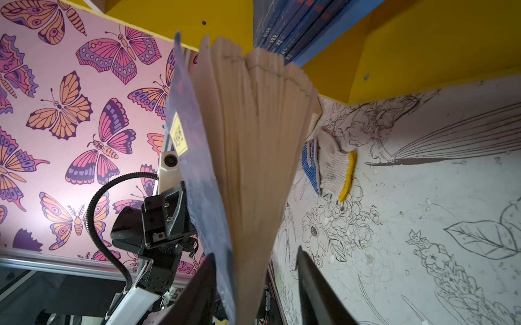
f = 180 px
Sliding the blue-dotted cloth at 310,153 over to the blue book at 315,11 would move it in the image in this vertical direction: up.
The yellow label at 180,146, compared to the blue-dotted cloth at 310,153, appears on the left side in the image.
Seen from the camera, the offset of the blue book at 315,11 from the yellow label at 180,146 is 3.9 inches to the right, 4.1 inches up and 1.0 inches forward.
